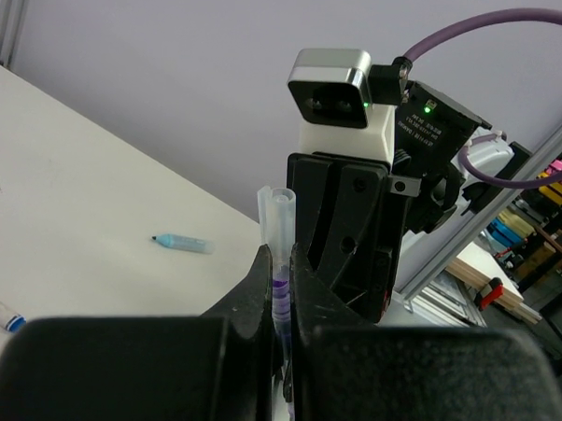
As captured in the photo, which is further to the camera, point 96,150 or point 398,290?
point 398,290

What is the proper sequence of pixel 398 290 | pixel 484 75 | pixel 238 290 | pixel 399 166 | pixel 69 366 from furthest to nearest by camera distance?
1. pixel 398 290
2. pixel 484 75
3. pixel 399 166
4. pixel 238 290
5. pixel 69 366

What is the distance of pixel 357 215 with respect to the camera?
19.6 cm

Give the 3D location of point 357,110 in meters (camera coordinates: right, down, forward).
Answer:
(0.041, -0.054, 0.197)

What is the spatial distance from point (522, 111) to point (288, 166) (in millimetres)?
647

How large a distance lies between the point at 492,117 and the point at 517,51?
0.115 meters

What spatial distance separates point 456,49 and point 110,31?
659 millimetres

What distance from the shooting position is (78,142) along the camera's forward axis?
0.658 metres

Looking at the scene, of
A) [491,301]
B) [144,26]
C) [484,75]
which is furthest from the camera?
[491,301]

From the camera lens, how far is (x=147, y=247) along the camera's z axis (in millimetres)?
543

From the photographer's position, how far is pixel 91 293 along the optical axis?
0.433 metres

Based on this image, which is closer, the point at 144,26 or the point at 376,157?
the point at 376,157

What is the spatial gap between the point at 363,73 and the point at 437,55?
0.562 metres

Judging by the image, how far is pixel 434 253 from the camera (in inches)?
32.52

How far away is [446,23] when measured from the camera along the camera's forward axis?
0.623 metres

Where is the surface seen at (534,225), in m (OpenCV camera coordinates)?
(2.881, 0.170, 4.081)

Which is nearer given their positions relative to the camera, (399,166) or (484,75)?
(399,166)

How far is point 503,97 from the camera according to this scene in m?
0.658

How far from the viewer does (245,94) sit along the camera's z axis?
730 mm

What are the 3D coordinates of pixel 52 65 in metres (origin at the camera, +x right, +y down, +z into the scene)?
(-0.481, -0.305, 0.764)

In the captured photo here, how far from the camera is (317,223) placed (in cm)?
20.6

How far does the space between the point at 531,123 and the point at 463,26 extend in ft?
1.961

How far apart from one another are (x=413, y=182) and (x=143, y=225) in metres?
0.474
